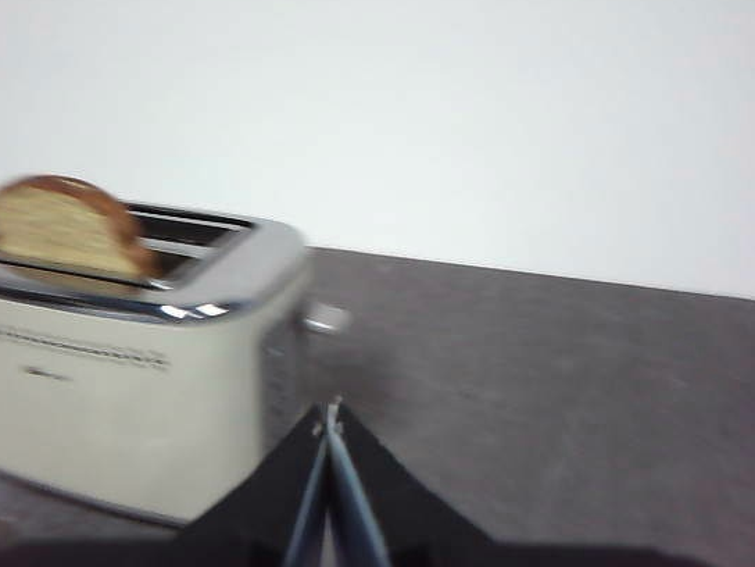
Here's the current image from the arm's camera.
| L/R offset from the gripper to the toaster at (108, 370) | Left by 0.132 metres |
| the bread at (61, 229) L-R distance from jaws | Left by 0.163 metres |
| the toaster at (108, 370) ahead of fingertips along the tool axis | 0.231 metres |
| the button at (326, 320) separation from fingertips | 0.308 metres |
